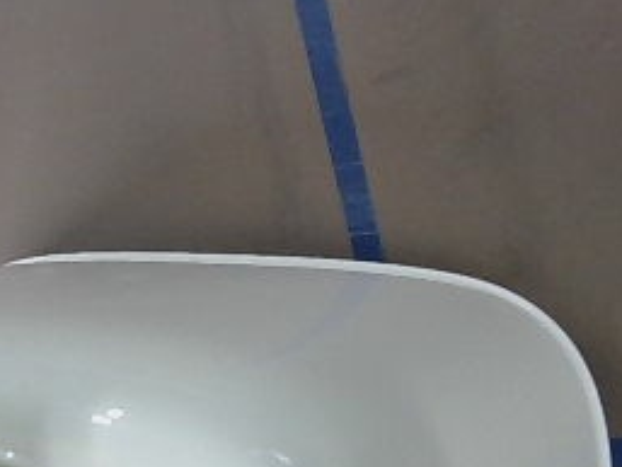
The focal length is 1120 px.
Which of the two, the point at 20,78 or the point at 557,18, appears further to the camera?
the point at 20,78

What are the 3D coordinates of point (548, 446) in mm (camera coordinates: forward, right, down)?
(250, 54, 48)

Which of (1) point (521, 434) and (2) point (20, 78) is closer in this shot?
(1) point (521, 434)

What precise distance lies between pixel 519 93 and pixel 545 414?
0.318 ft

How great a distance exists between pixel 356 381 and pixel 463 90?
5.36 inches

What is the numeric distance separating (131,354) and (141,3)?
0.616ft

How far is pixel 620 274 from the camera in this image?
30.6cm

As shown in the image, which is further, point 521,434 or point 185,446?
point 521,434

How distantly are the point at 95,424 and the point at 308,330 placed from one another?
0.170 ft

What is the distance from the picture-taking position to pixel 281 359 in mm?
203

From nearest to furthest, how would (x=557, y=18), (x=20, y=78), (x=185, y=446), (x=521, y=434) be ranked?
(x=185, y=446)
(x=521, y=434)
(x=557, y=18)
(x=20, y=78)

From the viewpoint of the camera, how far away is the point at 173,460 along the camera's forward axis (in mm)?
180

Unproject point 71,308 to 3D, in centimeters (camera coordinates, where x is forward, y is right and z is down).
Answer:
(23.5, -5.0, 1.6)

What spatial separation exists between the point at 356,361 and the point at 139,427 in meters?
0.048

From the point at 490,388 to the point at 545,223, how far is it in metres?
0.084

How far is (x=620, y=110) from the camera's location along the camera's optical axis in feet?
0.987

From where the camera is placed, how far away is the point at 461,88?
12.56 inches

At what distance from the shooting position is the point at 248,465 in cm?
17.6

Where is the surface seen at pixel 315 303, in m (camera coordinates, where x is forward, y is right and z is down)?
(0.250, 0.001, 0.016)

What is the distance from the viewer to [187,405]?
0.604 ft

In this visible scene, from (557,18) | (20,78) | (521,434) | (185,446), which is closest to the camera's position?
(185,446)

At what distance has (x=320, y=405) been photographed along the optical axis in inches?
7.59

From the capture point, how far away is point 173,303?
24.3cm
